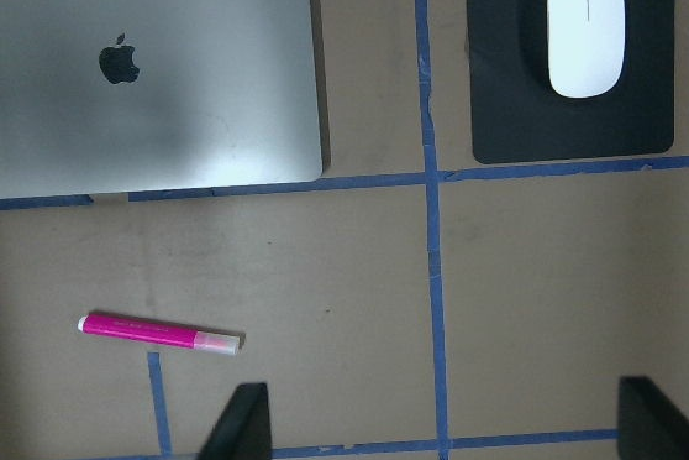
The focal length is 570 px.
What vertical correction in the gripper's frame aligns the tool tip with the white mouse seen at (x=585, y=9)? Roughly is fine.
6 in up
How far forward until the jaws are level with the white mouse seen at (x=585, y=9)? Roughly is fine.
11 in
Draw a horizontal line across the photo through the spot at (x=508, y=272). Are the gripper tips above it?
no
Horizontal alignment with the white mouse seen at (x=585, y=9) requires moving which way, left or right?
right
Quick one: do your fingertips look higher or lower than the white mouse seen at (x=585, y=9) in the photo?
lower
